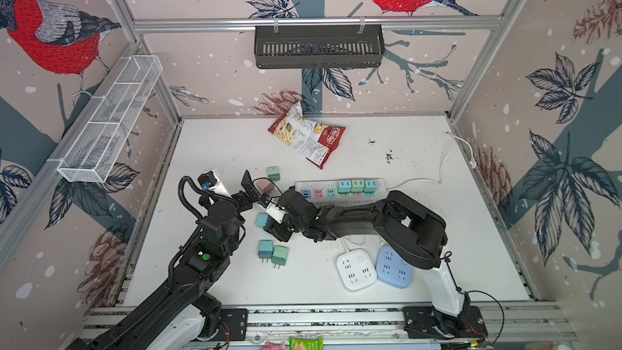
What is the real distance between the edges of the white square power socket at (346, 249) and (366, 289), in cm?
11.2
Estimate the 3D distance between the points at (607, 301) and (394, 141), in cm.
69.0
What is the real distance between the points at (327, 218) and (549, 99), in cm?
65.7
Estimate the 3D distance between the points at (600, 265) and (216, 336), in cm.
90.7
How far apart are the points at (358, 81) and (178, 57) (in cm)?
68.9
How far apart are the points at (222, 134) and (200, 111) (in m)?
0.176
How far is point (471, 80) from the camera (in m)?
1.114
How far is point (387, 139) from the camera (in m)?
1.163
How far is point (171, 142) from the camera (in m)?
1.212
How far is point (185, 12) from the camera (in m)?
0.934
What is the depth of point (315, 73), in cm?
113.7
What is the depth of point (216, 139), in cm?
115.7
